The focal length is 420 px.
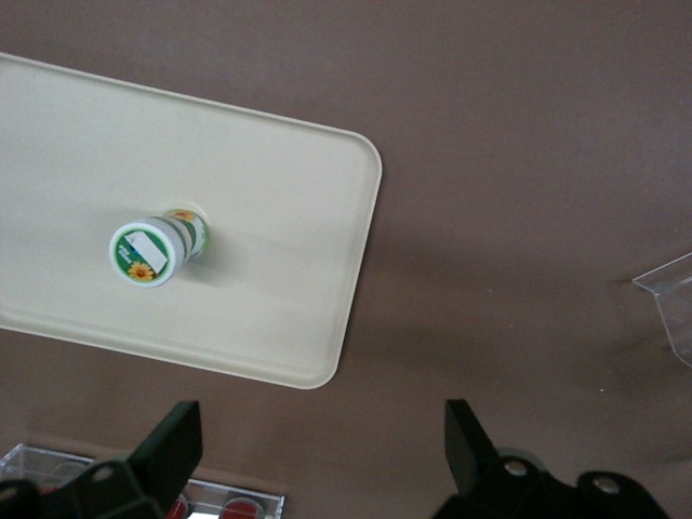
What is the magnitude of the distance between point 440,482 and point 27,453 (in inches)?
19.10

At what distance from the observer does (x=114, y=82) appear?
37.6 centimetres

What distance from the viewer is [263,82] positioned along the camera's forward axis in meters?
0.38

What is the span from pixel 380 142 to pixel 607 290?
275 millimetres

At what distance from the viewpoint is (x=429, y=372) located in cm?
45.0

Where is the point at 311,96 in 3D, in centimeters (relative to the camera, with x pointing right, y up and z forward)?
(-3.6, 14.9, 37.8)

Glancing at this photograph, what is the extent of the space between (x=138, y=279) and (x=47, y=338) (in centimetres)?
20.5

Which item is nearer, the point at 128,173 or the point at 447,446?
the point at 447,446

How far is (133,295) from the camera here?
431 millimetres

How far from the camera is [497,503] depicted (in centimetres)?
8.2

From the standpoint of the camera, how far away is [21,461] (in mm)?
482

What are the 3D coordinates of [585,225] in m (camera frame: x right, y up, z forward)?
(0.229, 0.034, 0.405)

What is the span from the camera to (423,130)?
1.260ft

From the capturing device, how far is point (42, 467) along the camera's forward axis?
48.4cm

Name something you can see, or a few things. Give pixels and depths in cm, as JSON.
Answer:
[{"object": "canister", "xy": [147, 252], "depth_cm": 33.0}]

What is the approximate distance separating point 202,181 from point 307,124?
0.12m

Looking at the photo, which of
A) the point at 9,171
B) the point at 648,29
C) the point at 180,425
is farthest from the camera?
the point at 9,171

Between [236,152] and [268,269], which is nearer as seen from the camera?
[236,152]
